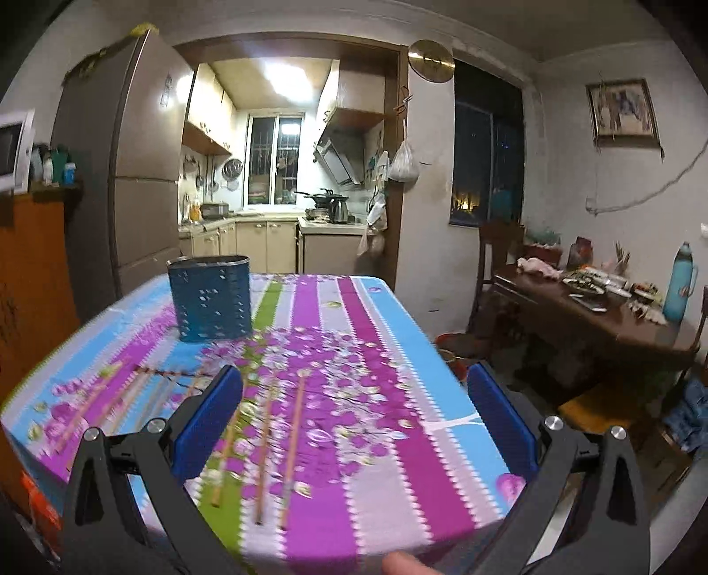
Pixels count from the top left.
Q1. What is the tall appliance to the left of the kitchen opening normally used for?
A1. It is a fridge, used to keep food and drinks cold.

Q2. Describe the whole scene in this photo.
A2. A table with a colourful striped and floral cloth stands in front, with a dark blue perforated basket and several chopsticks and other thin sticks on it. Behind it, a wide opening leads to a lit kitchen with pale cabinets, and a tall fridge stands on the left. On the right, a dark wooden table is cluttered with small items, below a framed picture on the wall.

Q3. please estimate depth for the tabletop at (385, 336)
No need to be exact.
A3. 0.5 metres

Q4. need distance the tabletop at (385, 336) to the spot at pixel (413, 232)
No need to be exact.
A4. 1.3 metres

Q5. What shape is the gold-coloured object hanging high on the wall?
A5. Round, like a disc

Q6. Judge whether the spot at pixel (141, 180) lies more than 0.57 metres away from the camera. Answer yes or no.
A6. yes

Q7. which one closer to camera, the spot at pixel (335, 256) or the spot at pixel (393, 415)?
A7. the spot at pixel (393, 415)

